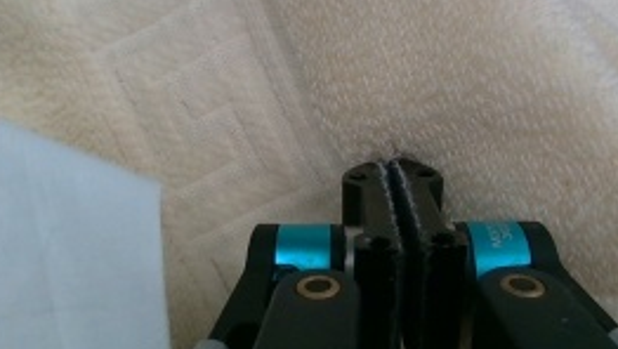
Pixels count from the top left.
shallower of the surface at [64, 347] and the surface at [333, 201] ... the surface at [64, 347]
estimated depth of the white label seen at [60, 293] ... 4 inches
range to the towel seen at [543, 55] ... 4 inches
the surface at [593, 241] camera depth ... 4 inches
